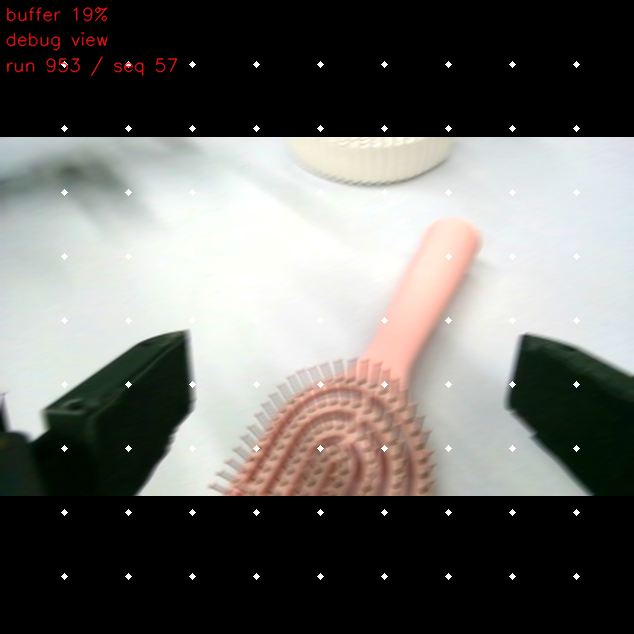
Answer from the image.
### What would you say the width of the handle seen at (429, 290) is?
Roughly 2.4 cm.

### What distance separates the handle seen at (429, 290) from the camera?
Roughly 15.4 cm.

